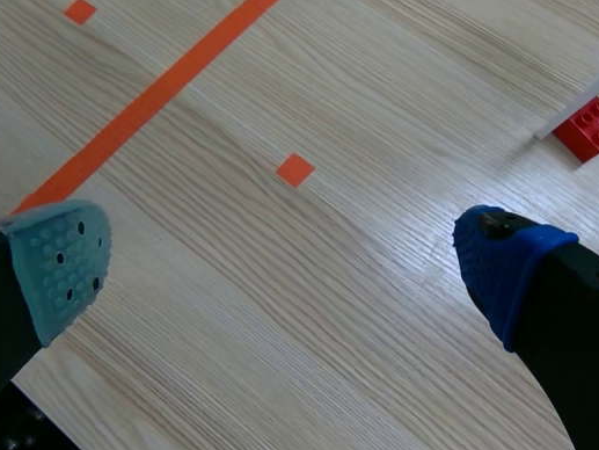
The point at (235,176) and the point at (414,289): distance (cm)? Just the number.
=> 14.2
How much distance separates the camera from the point at (316,143) (cm)? Just the number.
=> 32.4
Work out how far the point at (414,289) is from the camera's viewpoint. Report lengths in cm. Just the number.
=> 29.3
Compare the depth of the point at (567,9) and the point at (137,393); which is closer to the camera?
=> point at (137,393)
Can you tell how far the point at (7,2) is from the camera (cm)? Just the number.
=> 35.9
The point at (316,143) from the point at (137,393), distance (cm)? Just the number.
=> 19.8
Need depth of the point at (484,195) from the camera. Report lengths in cm. Just the number.
=> 31.3
What's the camera depth reading for the point at (235,176) (cm)? Just the number.
=> 31.6
